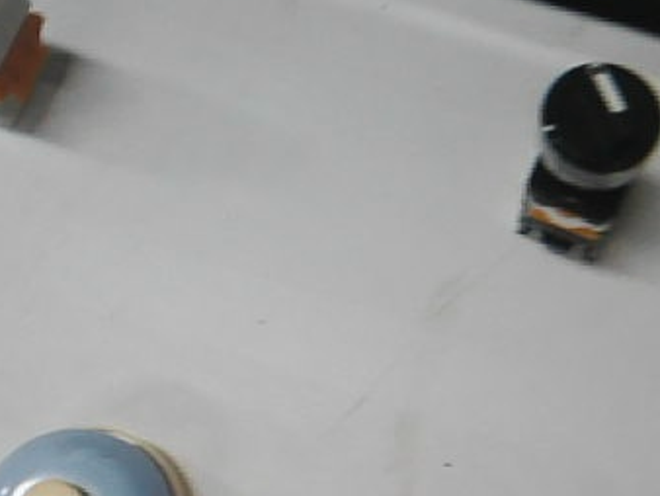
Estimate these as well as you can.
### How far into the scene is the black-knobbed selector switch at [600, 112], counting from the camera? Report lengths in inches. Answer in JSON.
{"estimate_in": 10.7}

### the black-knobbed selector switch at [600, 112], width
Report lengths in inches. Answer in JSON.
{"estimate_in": 1.2}

